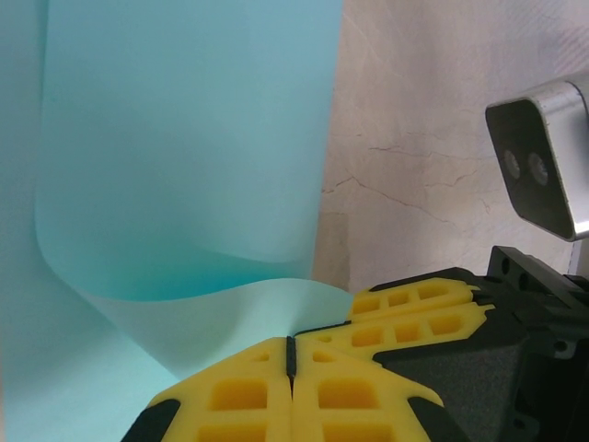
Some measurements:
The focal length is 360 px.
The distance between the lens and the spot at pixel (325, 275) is 15 cm.
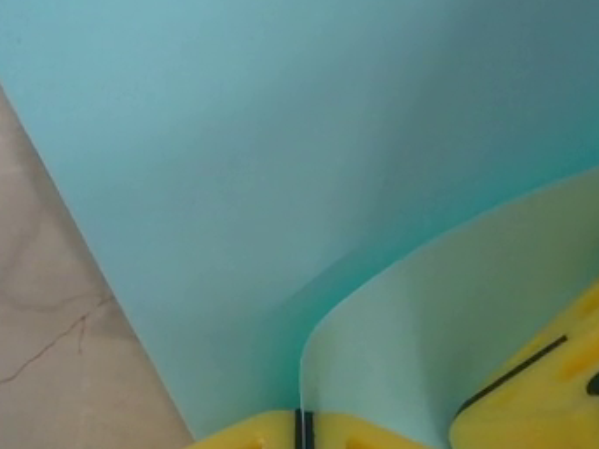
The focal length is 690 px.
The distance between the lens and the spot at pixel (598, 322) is 9 cm.
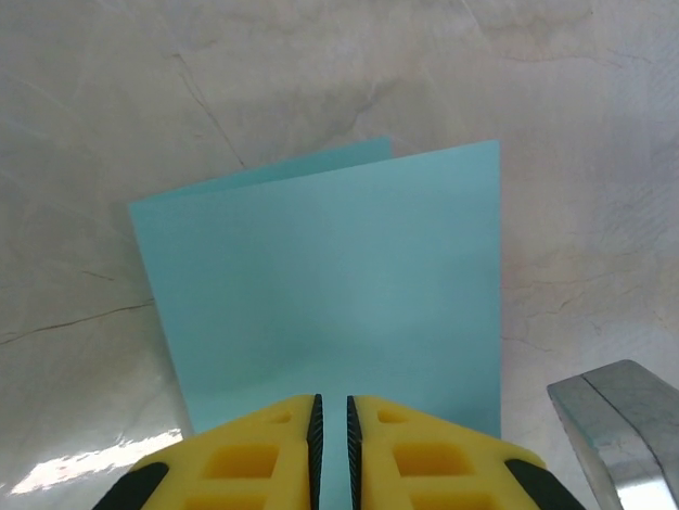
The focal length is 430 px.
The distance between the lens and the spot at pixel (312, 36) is 12 cm.
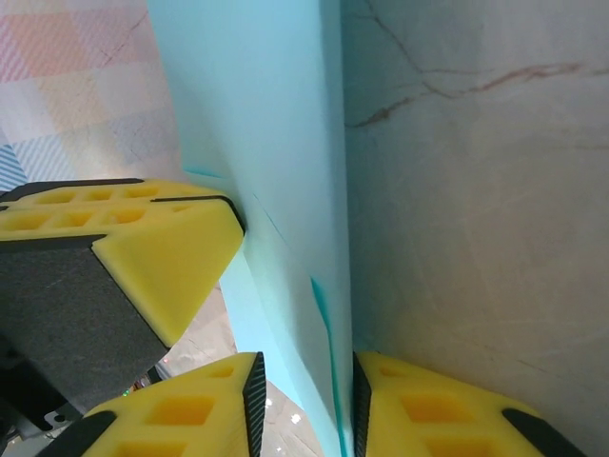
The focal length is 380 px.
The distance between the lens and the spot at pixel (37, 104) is 28 cm.
